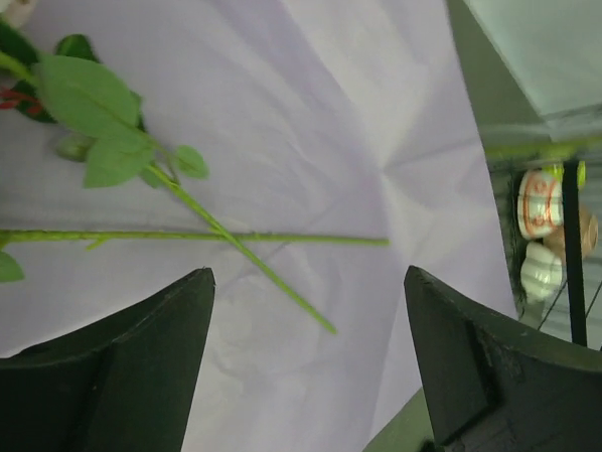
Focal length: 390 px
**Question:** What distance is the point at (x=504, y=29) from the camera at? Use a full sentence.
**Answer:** Looking through the camera, the point at (x=504, y=29) is about 594 millimeters away.

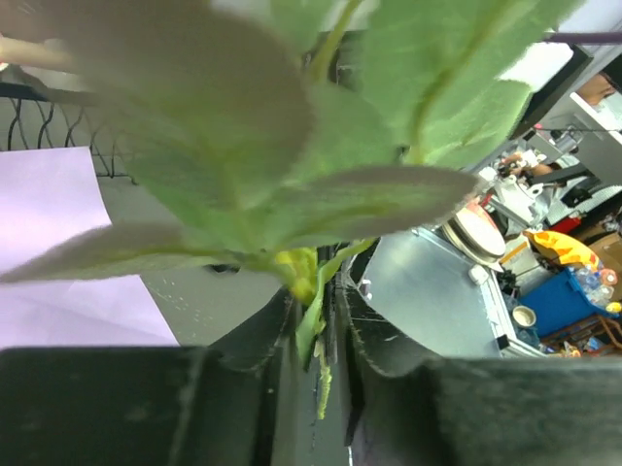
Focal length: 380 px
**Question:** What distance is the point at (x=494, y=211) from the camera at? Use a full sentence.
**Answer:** Looking through the camera, the point at (x=494, y=211) is about 1414 millimeters away.

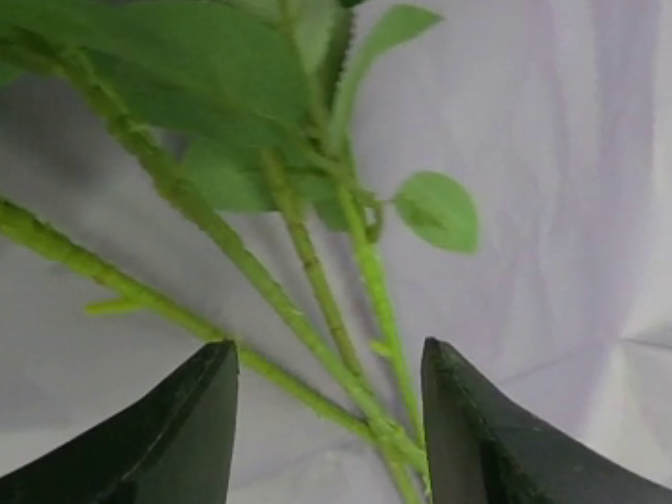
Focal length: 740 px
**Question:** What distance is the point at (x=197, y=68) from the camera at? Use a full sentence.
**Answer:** Looking through the camera, the point at (x=197, y=68) is about 139 millimeters away.

